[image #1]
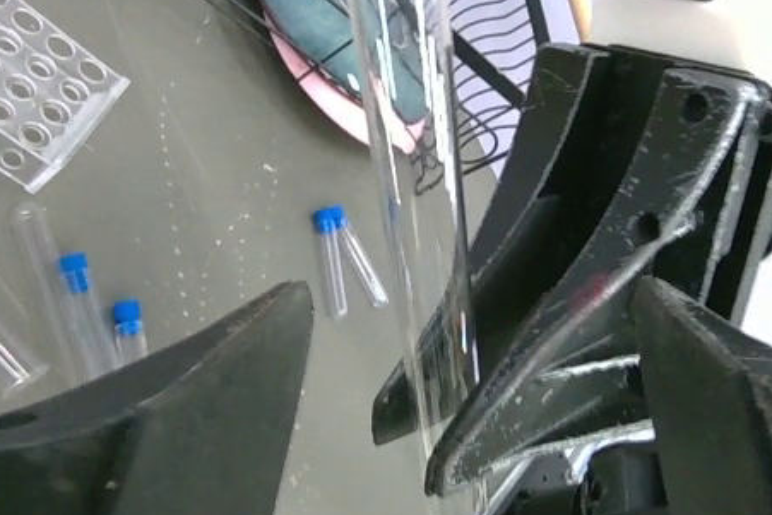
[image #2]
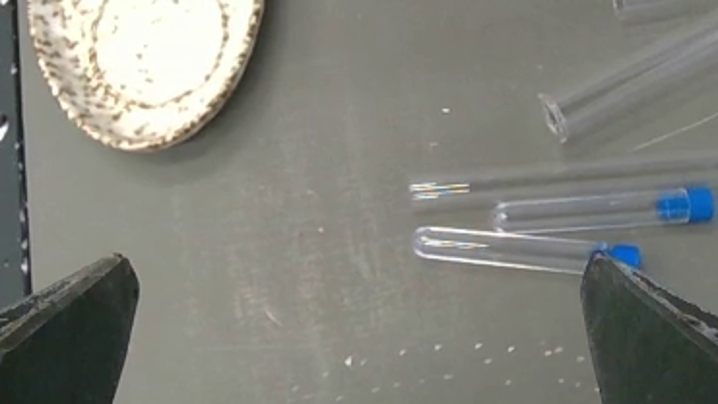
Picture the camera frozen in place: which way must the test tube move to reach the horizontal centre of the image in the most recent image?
left
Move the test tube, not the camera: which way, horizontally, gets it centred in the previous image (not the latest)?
right
